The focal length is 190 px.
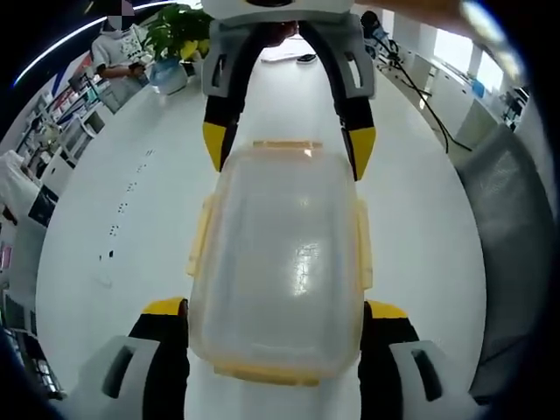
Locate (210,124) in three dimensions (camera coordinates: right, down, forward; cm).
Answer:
(-5.0, -6.9, 12.1)

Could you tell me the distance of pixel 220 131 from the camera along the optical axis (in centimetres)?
12.4

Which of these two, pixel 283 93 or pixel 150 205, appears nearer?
pixel 150 205

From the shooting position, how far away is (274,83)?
1.227ft

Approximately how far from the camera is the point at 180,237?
0.200m

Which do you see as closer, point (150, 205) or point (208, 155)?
point (150, 205)

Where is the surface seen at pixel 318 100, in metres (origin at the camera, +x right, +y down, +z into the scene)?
(0.085, -0.238, 0.318)

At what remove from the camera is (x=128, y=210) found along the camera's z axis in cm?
23.0

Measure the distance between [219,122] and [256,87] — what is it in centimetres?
34.7

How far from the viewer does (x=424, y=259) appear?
162mm

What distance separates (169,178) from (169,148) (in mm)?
85

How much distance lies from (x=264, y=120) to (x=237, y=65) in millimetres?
208

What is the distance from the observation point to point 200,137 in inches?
11.28

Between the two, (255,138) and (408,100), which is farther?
(408,100)

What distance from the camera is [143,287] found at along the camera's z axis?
0.173 metres

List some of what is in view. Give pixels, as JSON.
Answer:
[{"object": "white table", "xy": [114, 201]}]

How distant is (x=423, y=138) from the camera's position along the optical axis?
0.259 m

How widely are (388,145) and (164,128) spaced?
0.457 m
